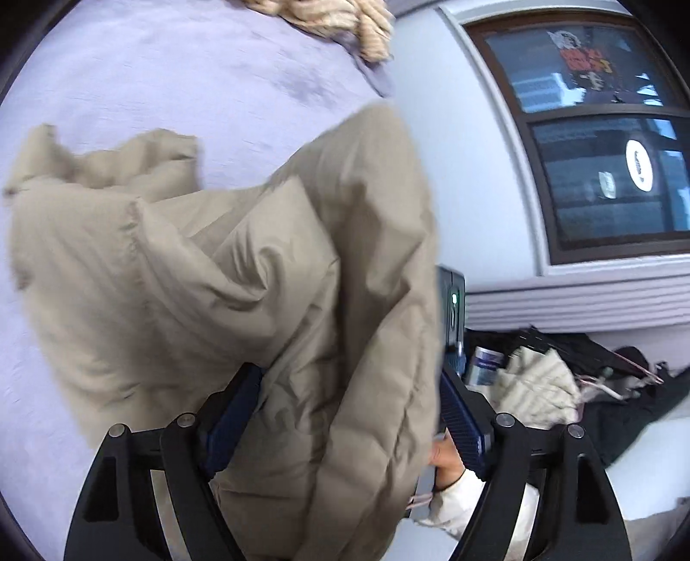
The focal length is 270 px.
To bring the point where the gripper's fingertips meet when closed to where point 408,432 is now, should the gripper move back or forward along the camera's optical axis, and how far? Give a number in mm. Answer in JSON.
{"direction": "back", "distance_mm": 55}

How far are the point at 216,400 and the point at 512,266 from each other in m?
1.218

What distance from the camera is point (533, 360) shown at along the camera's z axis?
79.4cm

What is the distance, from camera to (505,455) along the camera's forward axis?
0.052 meters

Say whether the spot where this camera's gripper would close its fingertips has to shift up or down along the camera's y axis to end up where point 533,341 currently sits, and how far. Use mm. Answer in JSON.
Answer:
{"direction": "down", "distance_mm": 148}

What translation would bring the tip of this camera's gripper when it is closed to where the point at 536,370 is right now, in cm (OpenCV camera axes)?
(67.3, 23.1, 61.6)

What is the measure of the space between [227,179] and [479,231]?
1069 mm

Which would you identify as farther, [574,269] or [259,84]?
[574,269]

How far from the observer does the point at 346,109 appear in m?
0.525

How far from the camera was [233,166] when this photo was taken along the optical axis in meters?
0.327

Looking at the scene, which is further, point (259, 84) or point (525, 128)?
point (525, 128)

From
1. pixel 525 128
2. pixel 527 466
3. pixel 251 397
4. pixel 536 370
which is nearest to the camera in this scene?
pixel 527 466

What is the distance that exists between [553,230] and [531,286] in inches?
11.97

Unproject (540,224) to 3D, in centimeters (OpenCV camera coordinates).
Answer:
(84.1, -30.9, 91.1)

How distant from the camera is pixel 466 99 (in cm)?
91.6

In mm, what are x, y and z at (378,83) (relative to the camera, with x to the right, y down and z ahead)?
(98, -647, 623)

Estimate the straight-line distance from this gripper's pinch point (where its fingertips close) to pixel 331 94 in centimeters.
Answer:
61.2

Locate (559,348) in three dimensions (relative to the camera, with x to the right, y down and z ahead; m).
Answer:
(0.813, 0.203, 0.772)

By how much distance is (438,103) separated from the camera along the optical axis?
98.0 centimetres

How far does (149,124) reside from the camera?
22.4 centimetres

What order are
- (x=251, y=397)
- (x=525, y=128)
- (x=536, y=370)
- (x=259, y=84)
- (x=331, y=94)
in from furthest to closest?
(x=525, y=128)
(x=536, y=370)
(x=331, y=94)
(x=259, y=84)
(x=251, y=397)

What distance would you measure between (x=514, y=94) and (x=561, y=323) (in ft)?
3.734

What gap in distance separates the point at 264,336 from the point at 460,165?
4.078ft

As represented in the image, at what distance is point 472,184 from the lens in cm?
103.3

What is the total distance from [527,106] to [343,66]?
1.024 meters

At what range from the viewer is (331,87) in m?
0.488
